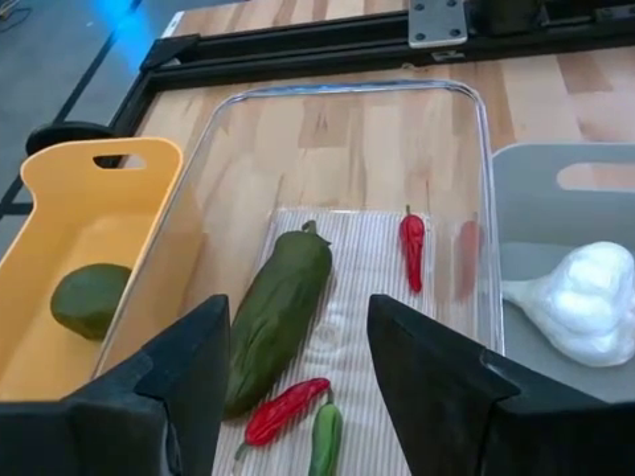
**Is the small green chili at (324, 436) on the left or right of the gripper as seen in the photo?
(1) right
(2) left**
(1)

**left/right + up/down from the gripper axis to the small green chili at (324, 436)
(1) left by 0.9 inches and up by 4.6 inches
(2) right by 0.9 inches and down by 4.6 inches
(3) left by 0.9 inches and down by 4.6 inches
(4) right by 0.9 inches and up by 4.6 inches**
(2)

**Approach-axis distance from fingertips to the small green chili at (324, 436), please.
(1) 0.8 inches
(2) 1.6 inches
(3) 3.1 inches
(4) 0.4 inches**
(3)

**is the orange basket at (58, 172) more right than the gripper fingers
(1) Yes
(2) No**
(2)

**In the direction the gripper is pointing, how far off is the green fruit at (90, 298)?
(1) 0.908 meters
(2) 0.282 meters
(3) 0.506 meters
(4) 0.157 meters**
(4)

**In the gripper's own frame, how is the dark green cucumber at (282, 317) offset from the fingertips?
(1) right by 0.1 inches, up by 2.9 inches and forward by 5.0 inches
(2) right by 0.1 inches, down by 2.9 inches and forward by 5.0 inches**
(2)

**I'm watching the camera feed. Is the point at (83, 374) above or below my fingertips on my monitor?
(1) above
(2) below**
(2)

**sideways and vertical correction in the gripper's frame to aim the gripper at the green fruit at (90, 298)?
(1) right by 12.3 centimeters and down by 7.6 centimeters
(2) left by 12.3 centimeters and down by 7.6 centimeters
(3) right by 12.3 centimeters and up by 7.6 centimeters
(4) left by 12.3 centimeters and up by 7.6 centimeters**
(2)

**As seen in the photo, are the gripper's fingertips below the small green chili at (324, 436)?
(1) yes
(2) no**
(2)

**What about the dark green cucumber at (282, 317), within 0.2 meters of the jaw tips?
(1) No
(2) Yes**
(2)

